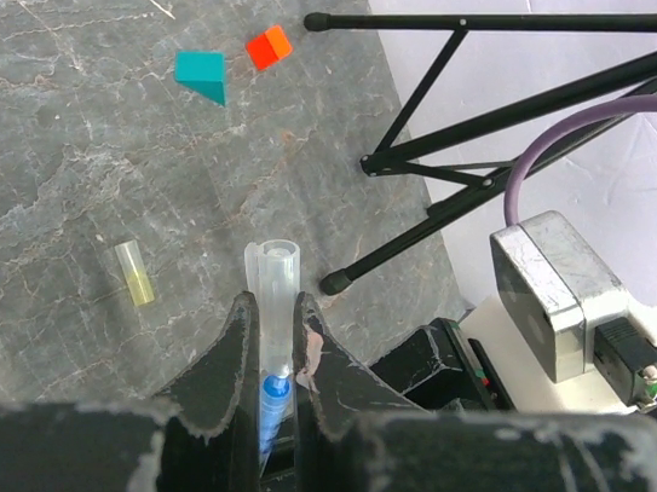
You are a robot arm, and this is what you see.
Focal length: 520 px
what depth is pixel (554, 319) at
(in inches)
6.1 inches, roughly.
Report the depth value at pixel (649, 262). (in inches)
Around 23.9 inches.
How far back from the lens is pixel (56, 19)? (in inches)
11.8 inches.
How much distance lies between pixel (554, 319) and pixel (514, 421), point to point? (in inches)
It's about 5.2 inches.
